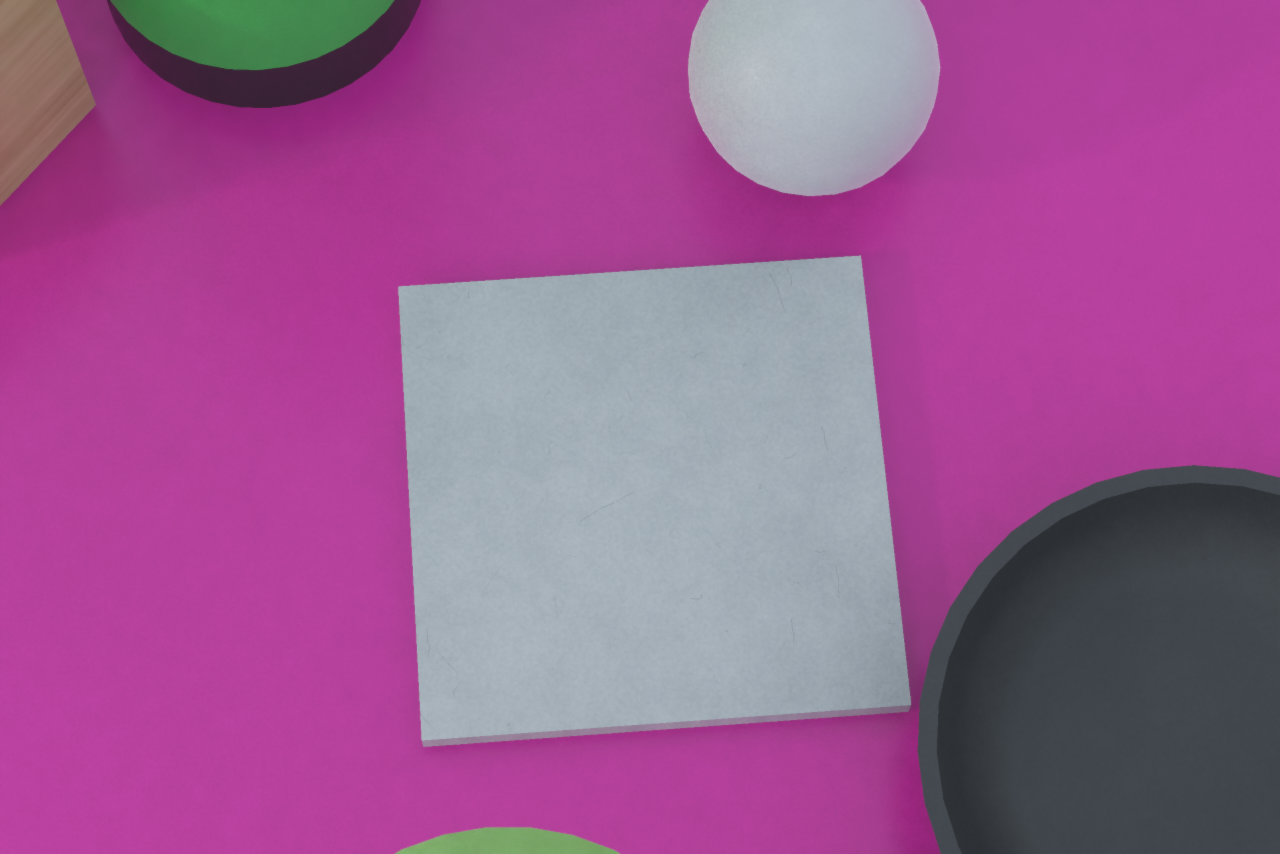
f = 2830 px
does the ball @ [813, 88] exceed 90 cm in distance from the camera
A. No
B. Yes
A. No
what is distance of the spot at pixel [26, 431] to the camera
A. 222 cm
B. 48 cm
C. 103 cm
B. 48 cm
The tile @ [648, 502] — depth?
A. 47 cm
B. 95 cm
A. 47 cm
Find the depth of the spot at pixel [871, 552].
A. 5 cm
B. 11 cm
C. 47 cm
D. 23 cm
C. 47 cm
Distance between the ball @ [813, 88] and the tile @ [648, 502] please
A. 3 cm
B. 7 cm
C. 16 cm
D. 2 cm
B. 7 cm
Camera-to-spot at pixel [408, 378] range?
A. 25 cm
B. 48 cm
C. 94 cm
B. 48 cm
